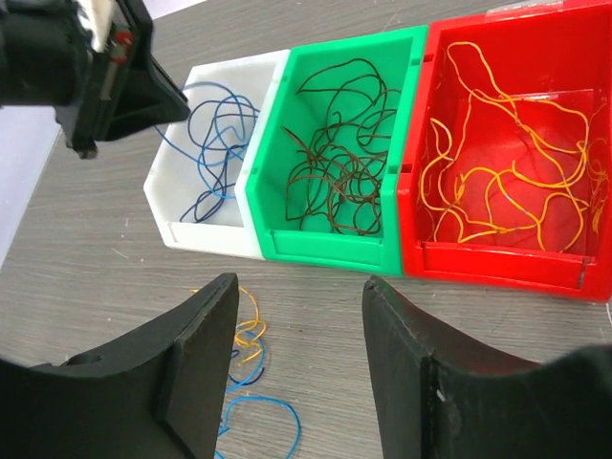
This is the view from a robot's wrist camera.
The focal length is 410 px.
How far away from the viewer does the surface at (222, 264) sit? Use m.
The camera is 0.410 metres from the surface at (222, 264).
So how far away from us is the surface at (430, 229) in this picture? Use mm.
Around 299 millimetres.
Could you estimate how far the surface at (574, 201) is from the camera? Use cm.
28.1 centimetres or so.
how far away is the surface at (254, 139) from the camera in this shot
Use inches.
Around 13.5 inches.
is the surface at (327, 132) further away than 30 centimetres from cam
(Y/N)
Y
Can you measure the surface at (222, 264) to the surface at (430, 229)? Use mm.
Around 209 millimetres, point to point.
